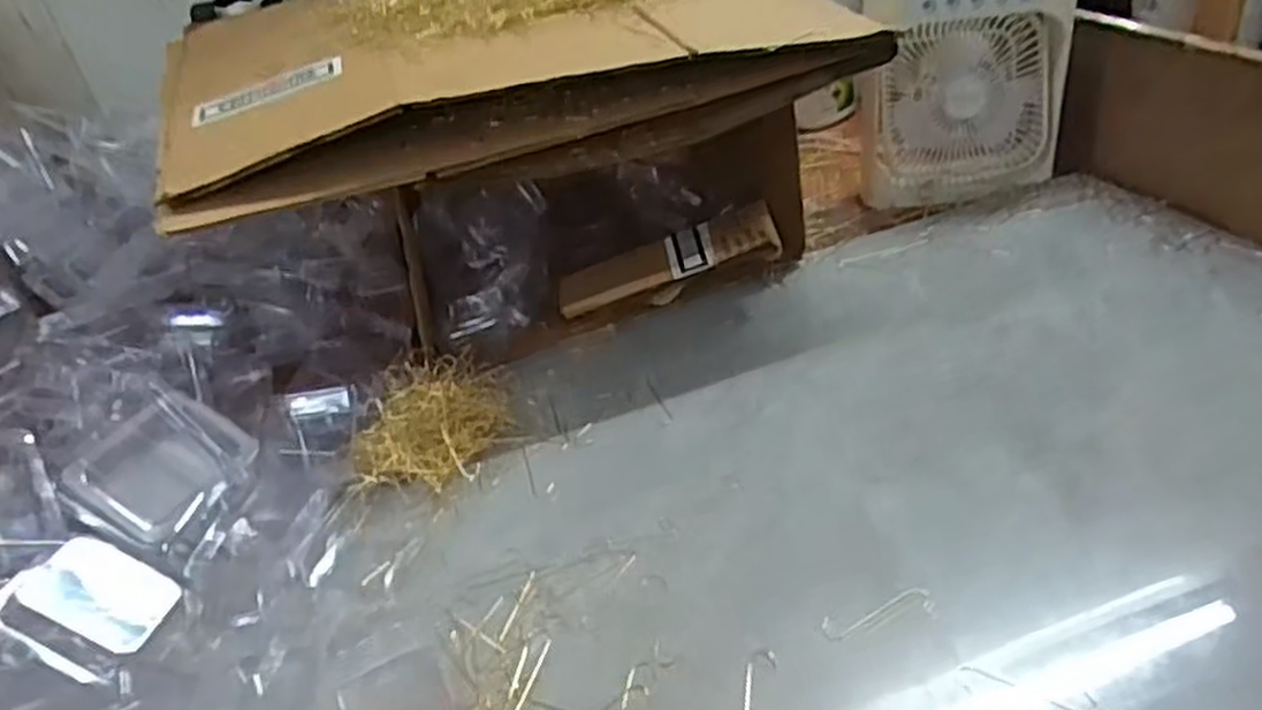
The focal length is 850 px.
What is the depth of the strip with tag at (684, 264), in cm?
76.1
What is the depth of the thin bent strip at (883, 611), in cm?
46.2
